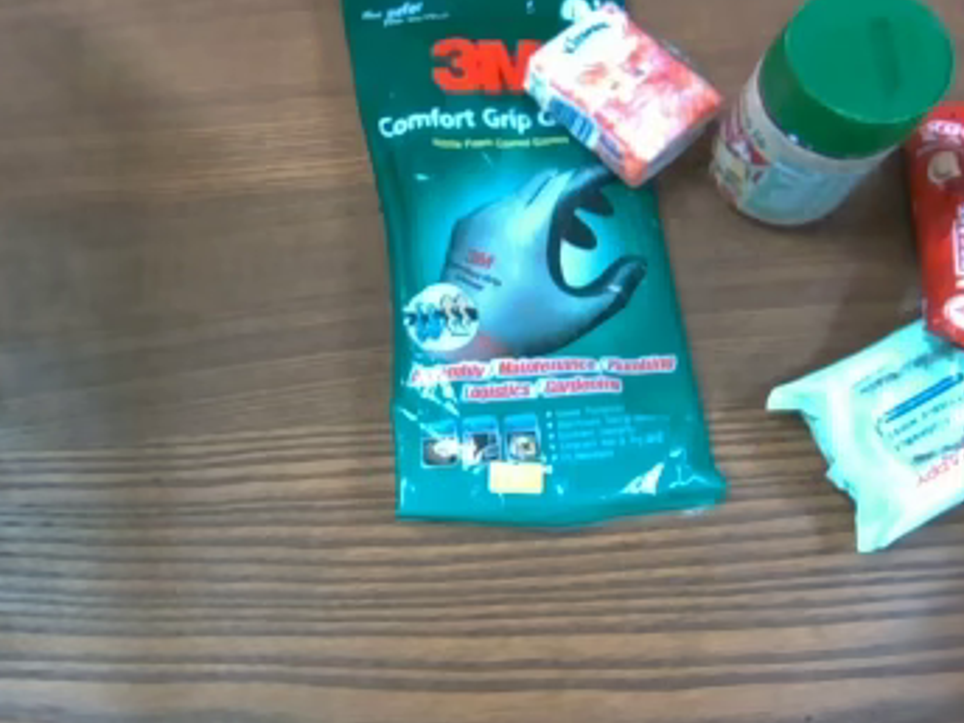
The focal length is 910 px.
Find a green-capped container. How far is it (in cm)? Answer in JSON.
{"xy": [850, 79], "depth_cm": 34.6}
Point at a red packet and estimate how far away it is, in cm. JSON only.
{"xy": [937, 149], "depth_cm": 40.9}
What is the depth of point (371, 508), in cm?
39.4
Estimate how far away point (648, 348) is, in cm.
39.2
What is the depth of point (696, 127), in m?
0.401
